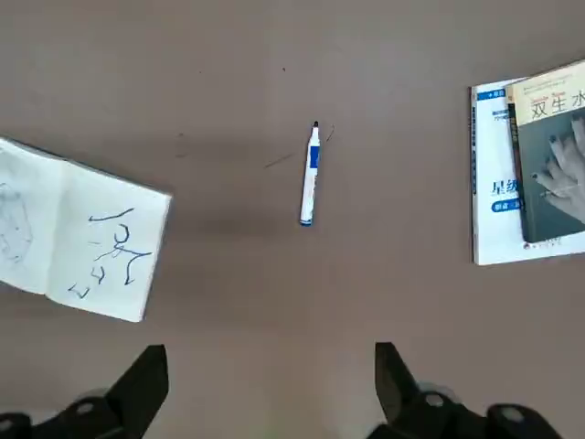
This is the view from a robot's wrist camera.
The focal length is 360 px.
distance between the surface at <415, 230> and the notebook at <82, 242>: 18in.
